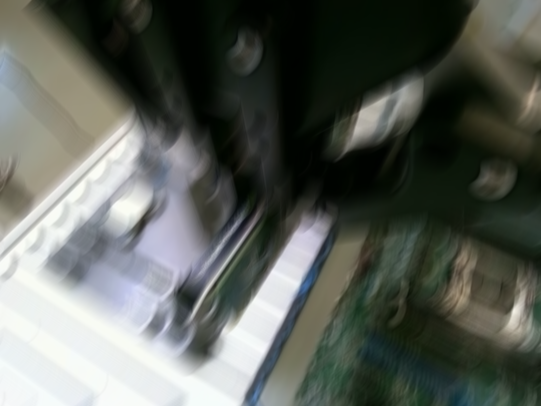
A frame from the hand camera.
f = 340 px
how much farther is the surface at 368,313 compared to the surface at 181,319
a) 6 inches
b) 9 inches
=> b
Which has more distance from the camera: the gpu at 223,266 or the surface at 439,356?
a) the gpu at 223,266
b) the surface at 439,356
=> b
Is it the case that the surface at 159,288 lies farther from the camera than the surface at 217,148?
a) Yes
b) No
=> a
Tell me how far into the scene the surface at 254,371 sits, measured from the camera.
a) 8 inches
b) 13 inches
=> b
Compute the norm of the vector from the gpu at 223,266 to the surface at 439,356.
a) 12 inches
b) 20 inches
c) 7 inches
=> a
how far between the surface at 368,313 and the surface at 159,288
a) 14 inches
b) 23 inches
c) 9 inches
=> c
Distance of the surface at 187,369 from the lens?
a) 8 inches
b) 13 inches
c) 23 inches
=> b
